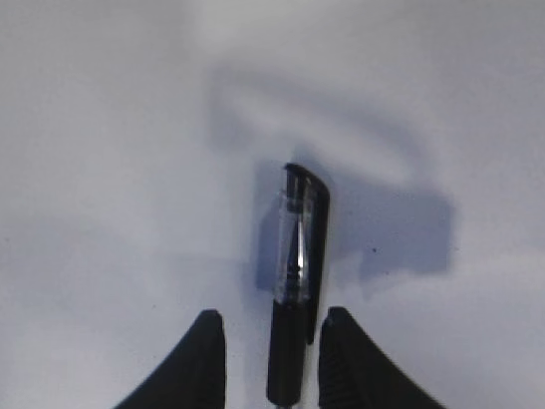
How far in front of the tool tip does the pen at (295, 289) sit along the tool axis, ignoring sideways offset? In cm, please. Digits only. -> 1.4
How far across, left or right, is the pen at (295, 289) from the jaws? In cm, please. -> right by 0.8
